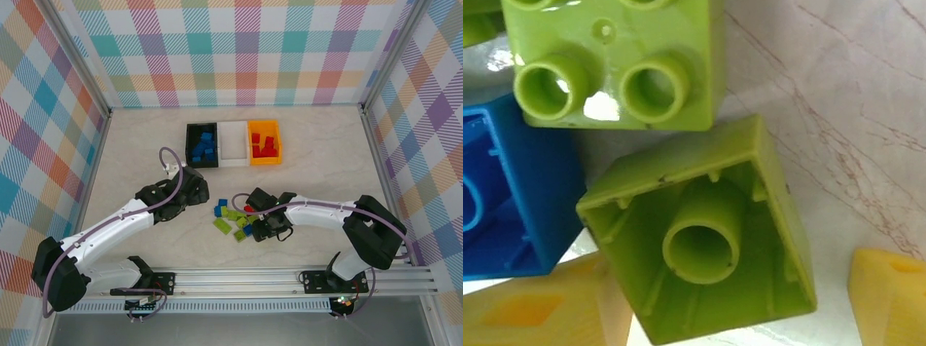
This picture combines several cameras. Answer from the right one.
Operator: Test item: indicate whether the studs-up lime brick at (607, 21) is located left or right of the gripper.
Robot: Left.
